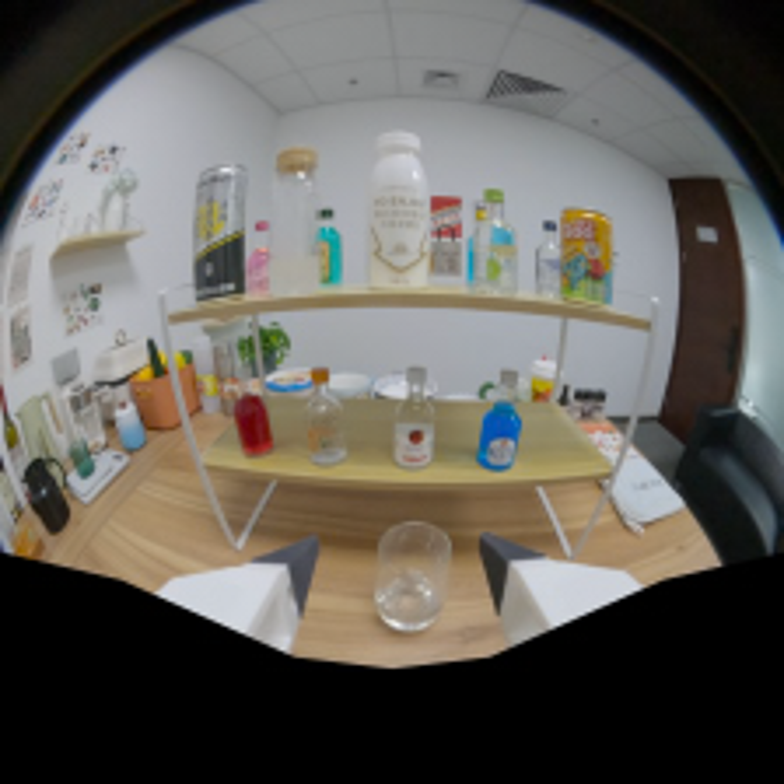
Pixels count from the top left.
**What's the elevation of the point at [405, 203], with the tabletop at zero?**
40.0 cm

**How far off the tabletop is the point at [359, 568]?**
0.0 cm

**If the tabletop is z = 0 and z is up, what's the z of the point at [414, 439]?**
19.5 cm

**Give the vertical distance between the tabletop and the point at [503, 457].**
17.6 cm

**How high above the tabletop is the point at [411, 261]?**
35.2 cm

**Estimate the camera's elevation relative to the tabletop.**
34.3 cm

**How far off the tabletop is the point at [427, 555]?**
9.0 cm

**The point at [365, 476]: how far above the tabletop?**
15.8 cm

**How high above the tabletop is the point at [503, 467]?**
16.5 cm

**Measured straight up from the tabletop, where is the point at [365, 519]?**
0.0 cm

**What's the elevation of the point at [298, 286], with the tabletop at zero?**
33.5 cm

